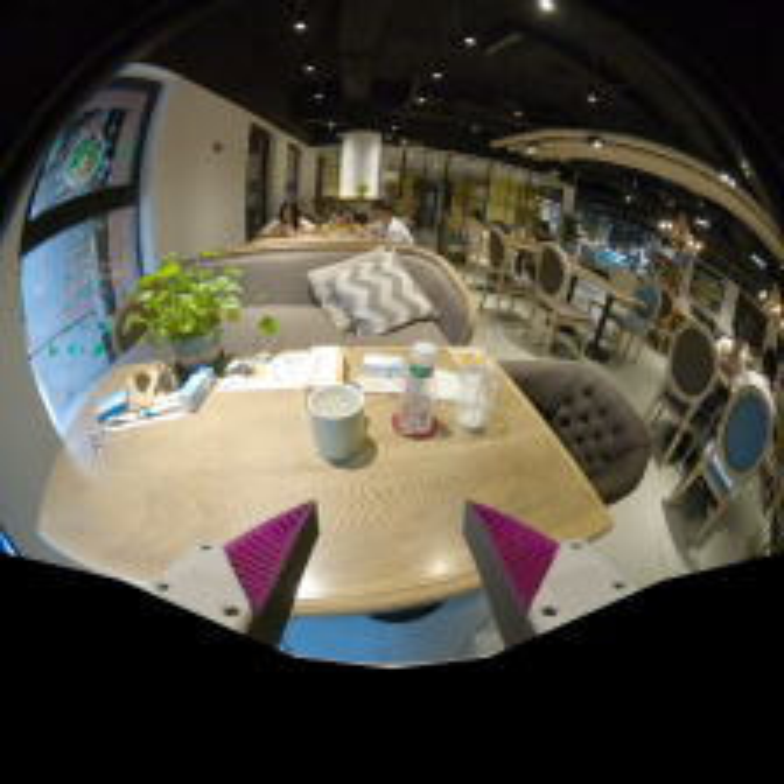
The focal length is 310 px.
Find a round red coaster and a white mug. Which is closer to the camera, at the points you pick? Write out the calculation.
Round red coaster: at (435, 425), depth ~ 57.6 cm
White mug: at (348, 421), depth ~ 43.7 cm
Depths: 43.7 < 57.6
Closer to the camera: white mug
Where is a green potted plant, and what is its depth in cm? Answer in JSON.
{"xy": [187, 309], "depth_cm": 52.6}
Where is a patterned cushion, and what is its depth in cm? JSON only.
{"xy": [379, 299], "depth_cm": 134.9}
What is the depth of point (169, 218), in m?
1.381
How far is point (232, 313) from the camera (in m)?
0.652
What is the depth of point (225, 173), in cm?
204.1
